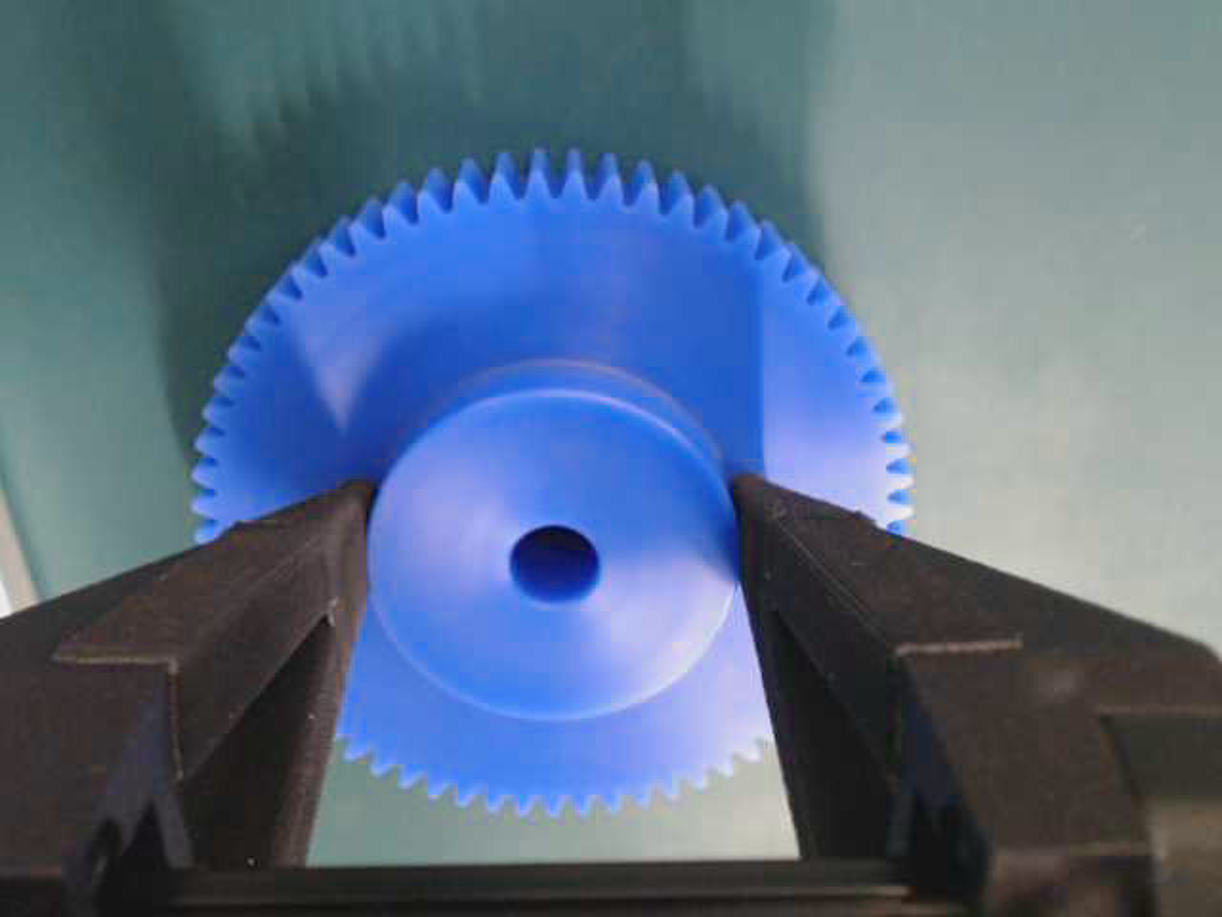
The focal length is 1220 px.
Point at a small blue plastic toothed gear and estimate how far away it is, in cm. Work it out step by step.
Position in the image: (554, 572)
Endpoints: (370, 201), (751, 755)
Span in the image = sqrt((751 - 370)^2 + (755 - 201)^2) = 672 px
Real span: about 9.6 cm
Distance = focal length * real span / span in the image = 1220 * 9.6 / 672 = 17.4 cm
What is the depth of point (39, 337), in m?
0.179
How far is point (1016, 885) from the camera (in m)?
0.075
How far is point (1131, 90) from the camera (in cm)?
16.7
